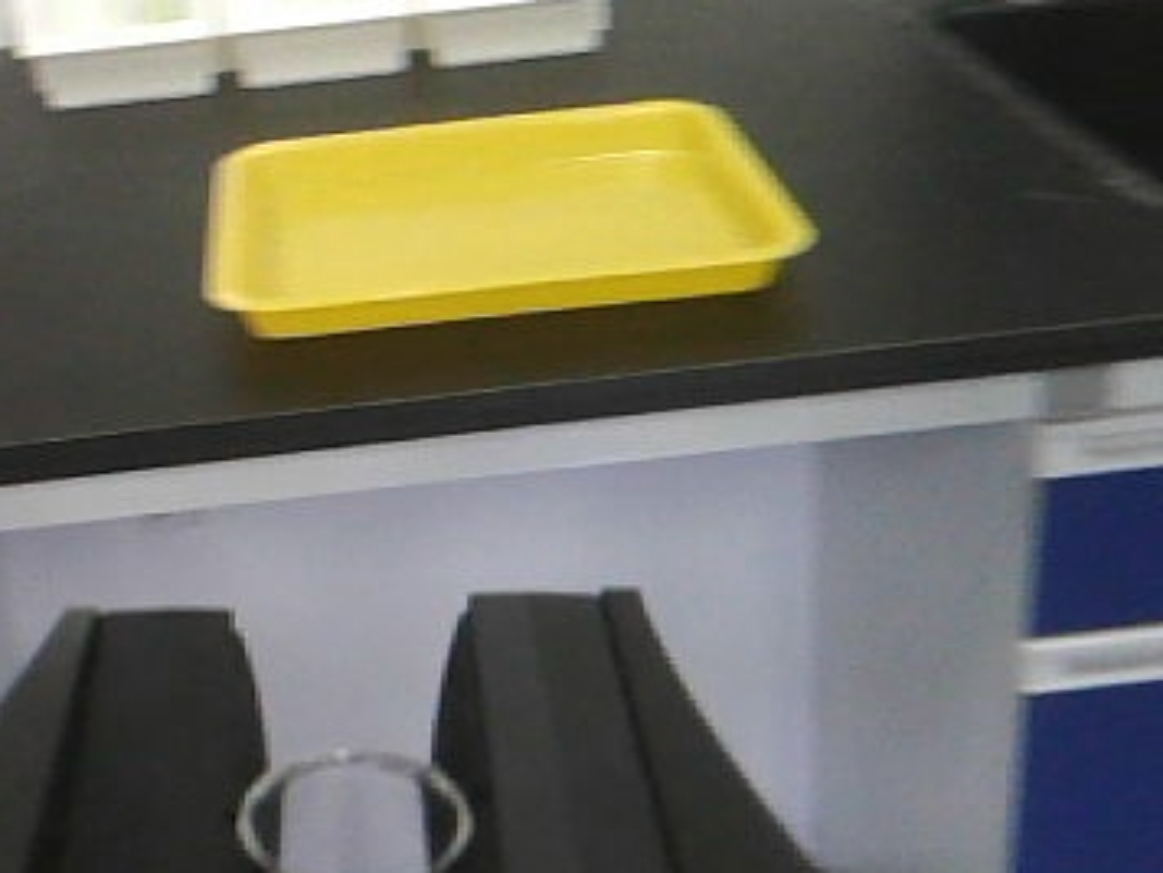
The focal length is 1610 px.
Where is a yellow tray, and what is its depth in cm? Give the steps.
Location: (622, 204)
Edge pixels: (212, 245), (780, 187)
Size in the image = sqrt((780 - 212)^2 + (245 - 187)^2) = 571 px
True size: about 33.2 cm
Depth = focal length * true size / size in the image = 1610 * 33.2 / 571 = 93.6 cm
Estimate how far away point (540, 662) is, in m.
0.11
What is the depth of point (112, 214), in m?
1.09
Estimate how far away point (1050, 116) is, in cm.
107.7
